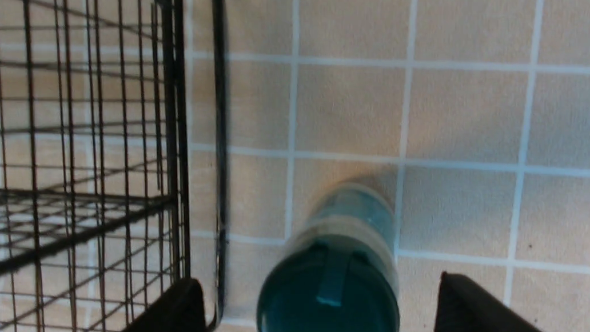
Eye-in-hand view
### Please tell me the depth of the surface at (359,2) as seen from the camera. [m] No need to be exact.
0.22 m, roughly.

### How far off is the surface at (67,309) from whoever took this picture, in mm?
Approximately 260 mm.

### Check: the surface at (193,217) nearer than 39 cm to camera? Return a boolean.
true

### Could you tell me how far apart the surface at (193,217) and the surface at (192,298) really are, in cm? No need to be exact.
That's roughly 14 cm.

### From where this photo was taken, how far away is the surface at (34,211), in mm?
238 mm.

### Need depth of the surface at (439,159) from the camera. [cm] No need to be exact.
Depth: 22 cm.

